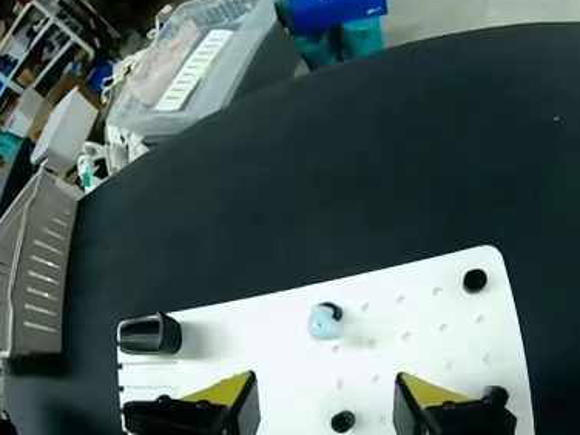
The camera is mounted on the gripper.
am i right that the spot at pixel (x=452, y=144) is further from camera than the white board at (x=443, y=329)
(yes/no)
yes
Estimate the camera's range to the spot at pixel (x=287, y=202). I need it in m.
Maybe 0.230 meters.
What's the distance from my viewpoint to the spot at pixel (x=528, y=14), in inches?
I'd estimate 42.9 inches.
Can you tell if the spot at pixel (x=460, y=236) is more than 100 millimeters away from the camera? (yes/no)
yes
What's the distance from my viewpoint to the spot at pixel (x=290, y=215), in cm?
Roughly 22.4 centimeters from the viewpoint.
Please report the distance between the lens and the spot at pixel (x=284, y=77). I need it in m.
0.655 meters.
